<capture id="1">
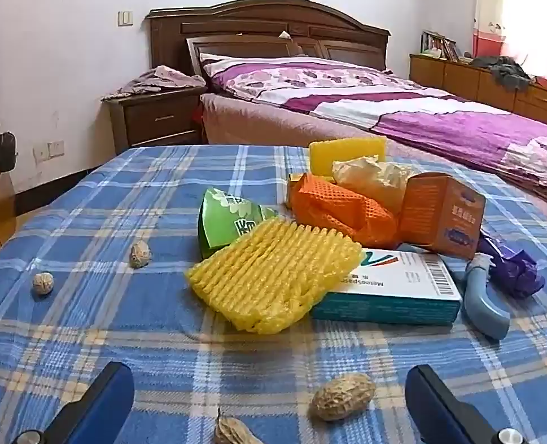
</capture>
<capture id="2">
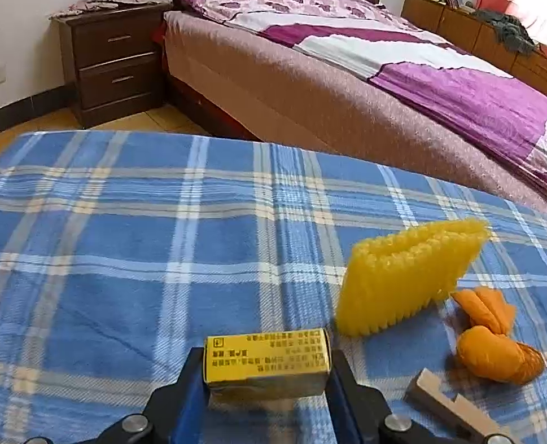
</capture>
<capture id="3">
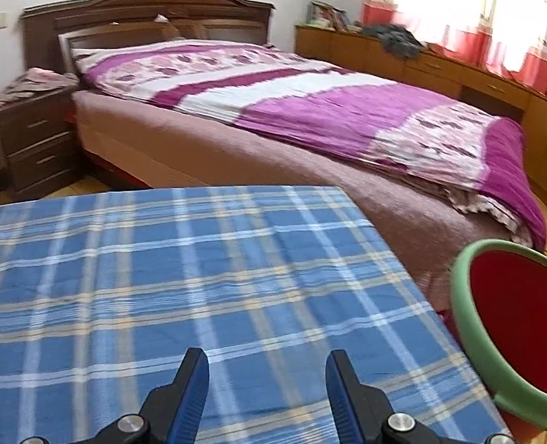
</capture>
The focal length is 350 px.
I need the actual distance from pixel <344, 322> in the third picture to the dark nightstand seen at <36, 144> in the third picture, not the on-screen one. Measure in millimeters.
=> approx. 1672 mm
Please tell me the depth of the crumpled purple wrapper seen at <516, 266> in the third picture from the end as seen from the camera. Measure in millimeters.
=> approx. 199 mm
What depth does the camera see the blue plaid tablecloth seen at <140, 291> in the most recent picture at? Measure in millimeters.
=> approx. 298 mm
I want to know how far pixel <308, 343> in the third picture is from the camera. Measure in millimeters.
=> approx. 268 mm
